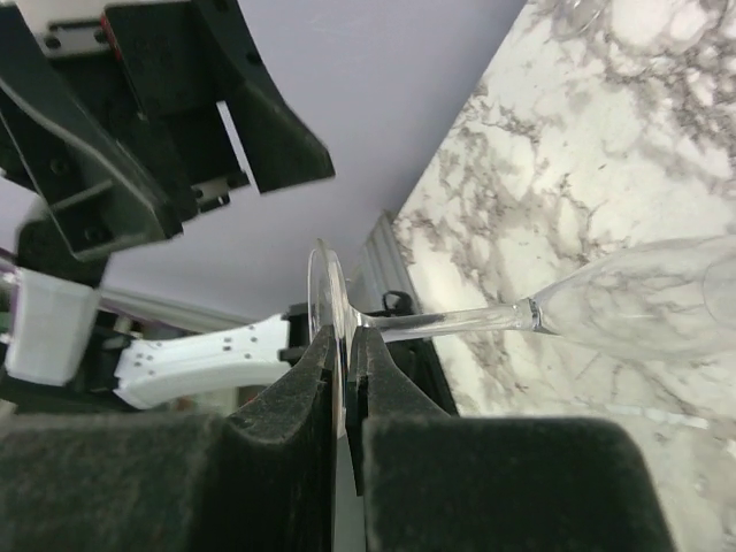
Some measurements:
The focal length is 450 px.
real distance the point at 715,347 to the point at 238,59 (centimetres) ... 29.3
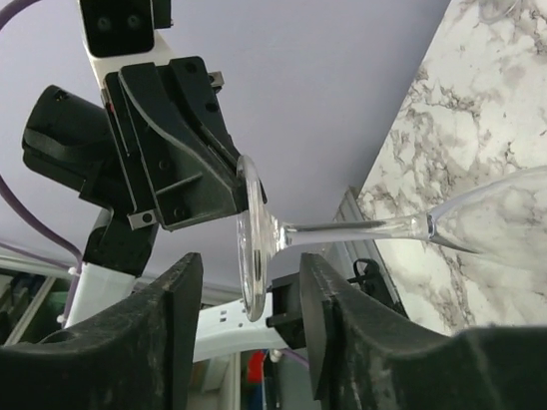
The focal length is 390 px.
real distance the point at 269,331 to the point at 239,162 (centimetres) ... 31.1
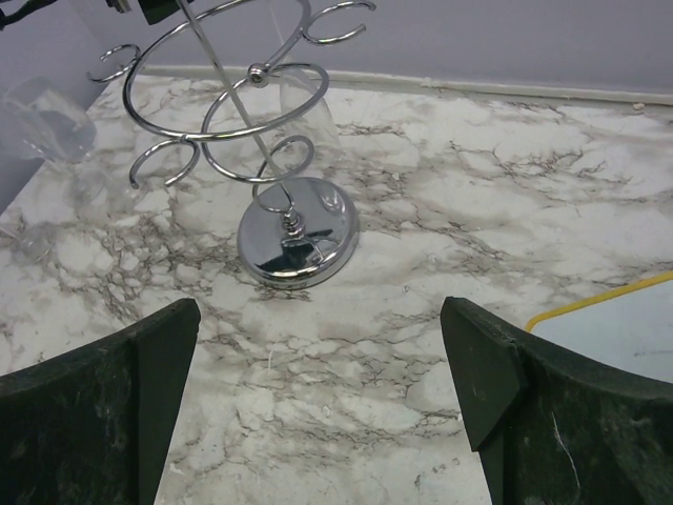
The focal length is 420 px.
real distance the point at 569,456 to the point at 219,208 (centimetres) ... 52.3
